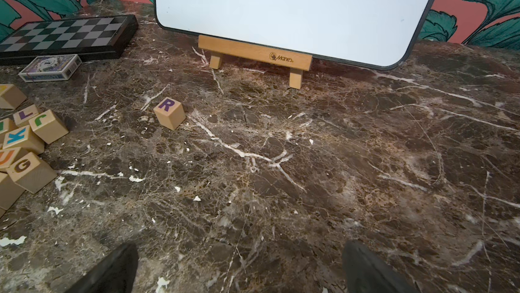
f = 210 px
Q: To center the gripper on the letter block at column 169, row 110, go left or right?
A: left
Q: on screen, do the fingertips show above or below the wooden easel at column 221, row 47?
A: below
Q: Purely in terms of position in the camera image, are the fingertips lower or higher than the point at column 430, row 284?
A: higher
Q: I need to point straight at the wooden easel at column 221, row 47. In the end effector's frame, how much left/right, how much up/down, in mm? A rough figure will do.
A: left by 28 mm, up by 56 mm
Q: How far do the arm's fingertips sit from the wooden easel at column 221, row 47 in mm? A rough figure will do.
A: roughly 319 mm
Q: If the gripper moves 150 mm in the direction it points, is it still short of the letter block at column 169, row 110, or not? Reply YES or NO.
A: YES
